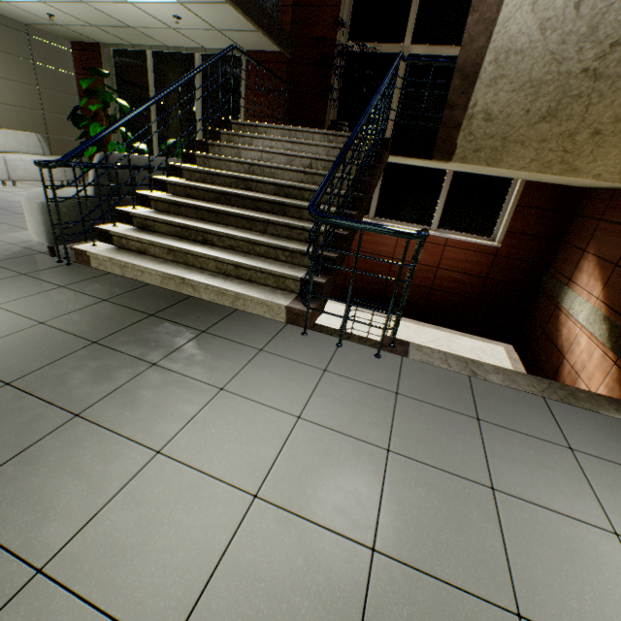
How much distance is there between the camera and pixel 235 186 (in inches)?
157

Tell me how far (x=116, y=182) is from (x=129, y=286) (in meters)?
1.74

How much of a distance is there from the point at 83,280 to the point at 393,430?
306 cm

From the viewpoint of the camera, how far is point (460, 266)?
6.72m

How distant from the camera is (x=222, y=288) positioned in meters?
2.80

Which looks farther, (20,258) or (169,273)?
(20,258)

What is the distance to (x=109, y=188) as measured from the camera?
3.38 meters

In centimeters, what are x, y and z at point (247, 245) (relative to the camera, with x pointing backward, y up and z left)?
(-325, 68, 65)

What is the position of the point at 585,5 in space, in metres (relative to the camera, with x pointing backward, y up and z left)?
(-2.22, 2.18, -1.96)

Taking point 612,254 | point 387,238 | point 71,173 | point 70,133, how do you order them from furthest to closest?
1. point 70,133
2. point 71,173
3. point 387,238
4. point 612,254

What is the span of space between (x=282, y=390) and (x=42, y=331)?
1736 mm

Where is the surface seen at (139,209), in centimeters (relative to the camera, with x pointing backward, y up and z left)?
(-377, 123, 208)

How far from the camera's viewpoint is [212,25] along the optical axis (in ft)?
18.2

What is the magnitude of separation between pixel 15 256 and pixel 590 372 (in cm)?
706

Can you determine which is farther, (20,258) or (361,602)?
(20,258)

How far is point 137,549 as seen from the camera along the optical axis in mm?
1076

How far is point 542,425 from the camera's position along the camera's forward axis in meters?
1.95

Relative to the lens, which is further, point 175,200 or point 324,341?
point 175,200

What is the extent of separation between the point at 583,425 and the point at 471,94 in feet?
10.3

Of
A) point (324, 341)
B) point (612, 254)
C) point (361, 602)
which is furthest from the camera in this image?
point (612, 254)

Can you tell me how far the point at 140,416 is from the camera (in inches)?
62.8

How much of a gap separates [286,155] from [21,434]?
398 centimetres

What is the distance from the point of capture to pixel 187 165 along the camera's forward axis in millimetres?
4305
